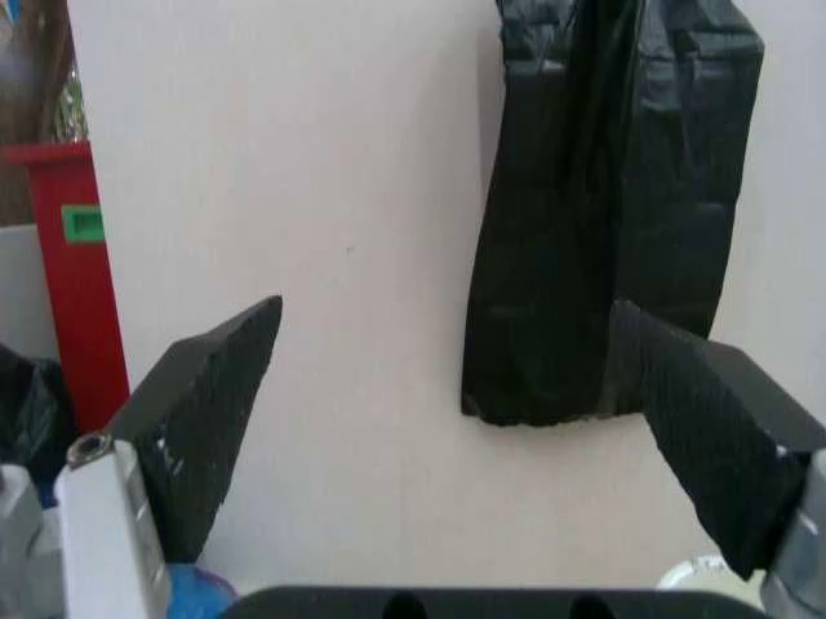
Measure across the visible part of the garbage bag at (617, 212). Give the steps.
Actual span ≈ 27.6 cm
Edge pixels: (488, 200), (732, 223)
Span in the image = √((732 - 488)² + (223 - 200)²) = 245 px
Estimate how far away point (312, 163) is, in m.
0.478
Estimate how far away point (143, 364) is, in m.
0.509
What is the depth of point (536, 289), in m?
0.493
